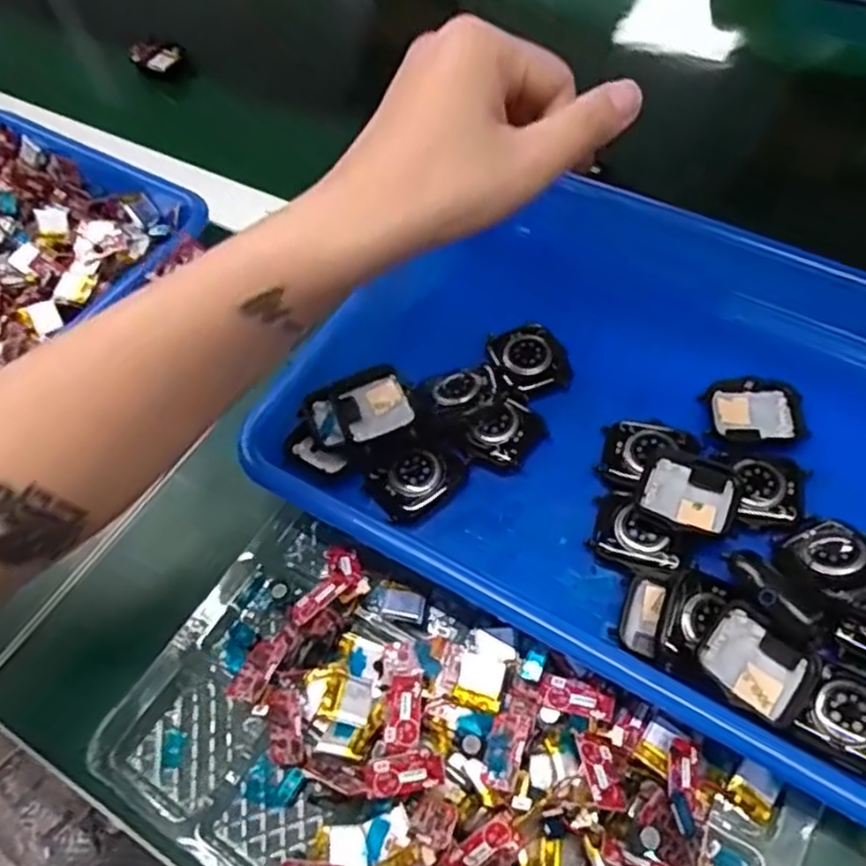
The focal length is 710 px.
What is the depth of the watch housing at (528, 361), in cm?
36.2
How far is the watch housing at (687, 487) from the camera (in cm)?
31.2
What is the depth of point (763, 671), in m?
0.262
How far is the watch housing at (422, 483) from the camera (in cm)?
33.1
